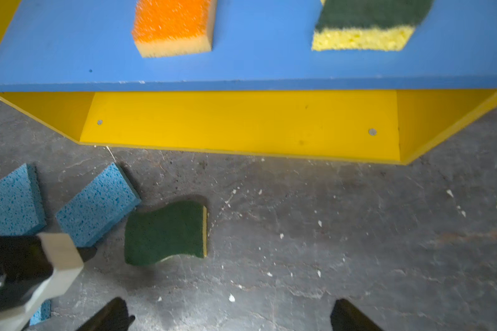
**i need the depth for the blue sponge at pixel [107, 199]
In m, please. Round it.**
0.32 metres.

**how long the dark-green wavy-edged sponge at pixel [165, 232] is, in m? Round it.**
0.11 metres.

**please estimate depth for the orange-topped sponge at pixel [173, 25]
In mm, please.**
180 millimetres.

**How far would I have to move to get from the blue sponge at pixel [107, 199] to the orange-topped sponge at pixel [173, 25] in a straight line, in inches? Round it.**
10 inches.

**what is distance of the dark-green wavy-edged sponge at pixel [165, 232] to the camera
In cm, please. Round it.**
28 centimetres.

